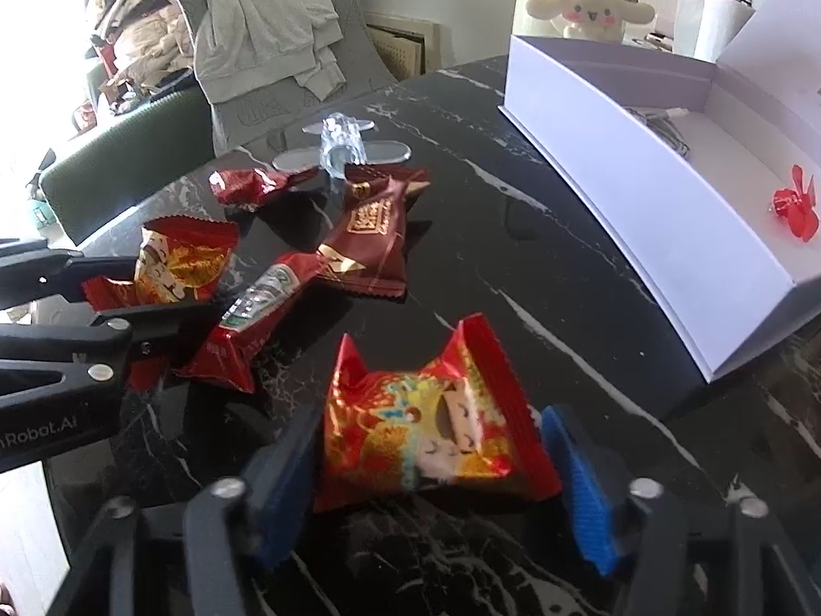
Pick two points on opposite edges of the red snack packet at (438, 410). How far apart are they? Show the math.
Physical size: about 5.2 cm
Edge pixels: (324, 416), (528, 406)
Apparent size = sqrt((528 - 324)^2 + (416 - 406)^2) = 204 px
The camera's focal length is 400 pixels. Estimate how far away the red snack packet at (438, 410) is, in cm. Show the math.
Depth = focal length * physical size / apparent size = 400 * 5.2 / 204 = 10.2 cm
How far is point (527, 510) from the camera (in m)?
0.108
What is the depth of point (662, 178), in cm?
13.6
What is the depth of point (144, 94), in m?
1.243
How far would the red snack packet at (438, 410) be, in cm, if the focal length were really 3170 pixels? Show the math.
Depth = focal length * physical size / apparent size = 3170 * 5.2 / 204 = 80.8 cm
